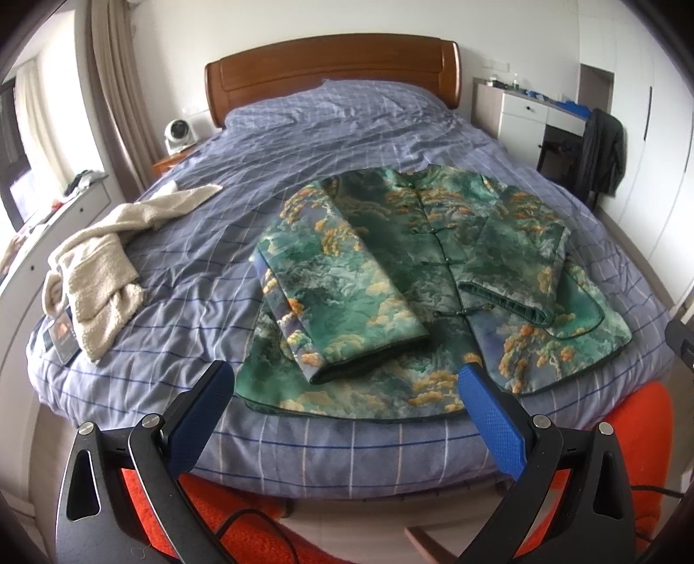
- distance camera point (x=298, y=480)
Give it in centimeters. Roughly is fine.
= 23
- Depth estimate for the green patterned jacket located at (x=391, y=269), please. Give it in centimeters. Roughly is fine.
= 39
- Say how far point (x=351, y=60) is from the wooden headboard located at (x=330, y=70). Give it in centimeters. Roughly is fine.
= 16
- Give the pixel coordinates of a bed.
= (x=182, y=269)
